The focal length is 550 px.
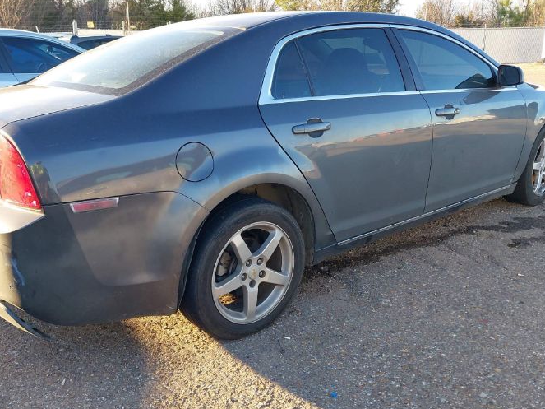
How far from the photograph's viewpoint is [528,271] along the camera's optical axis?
3.77 meters

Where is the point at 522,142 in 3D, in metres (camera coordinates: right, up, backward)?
(2.04, 0.50, -4.56)

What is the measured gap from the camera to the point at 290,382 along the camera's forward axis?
101 inches

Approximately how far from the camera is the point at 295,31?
3120mm

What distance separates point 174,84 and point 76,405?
1506 mm

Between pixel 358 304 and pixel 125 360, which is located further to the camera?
pixel 358 304

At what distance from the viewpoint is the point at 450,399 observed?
244cm

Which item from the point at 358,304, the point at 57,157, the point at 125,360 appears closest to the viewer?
the point at 57,157

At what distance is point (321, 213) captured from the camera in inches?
124

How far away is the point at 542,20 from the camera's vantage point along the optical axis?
43.6m

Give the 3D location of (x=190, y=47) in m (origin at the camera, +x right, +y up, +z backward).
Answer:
(-0.43, 0.82, -2.90)

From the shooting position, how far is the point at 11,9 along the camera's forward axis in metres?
23.9

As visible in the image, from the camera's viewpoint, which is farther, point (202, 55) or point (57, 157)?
point (202, 55)

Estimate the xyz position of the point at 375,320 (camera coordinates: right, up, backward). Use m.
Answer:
(0.58, -0.65, -3.11)

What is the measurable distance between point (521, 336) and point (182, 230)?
188cm

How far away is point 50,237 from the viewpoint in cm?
221

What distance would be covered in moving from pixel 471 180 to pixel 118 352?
2.79 meters

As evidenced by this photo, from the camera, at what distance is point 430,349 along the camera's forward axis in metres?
2.83

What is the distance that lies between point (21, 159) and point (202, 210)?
788 millimetres

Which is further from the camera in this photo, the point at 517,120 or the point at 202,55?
the point at 517,120

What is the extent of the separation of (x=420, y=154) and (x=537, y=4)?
48962 mm

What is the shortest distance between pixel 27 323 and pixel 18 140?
82 cm

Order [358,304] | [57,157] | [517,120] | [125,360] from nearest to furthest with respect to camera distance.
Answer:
[57,157], [125,360], [358,304], [517,120]
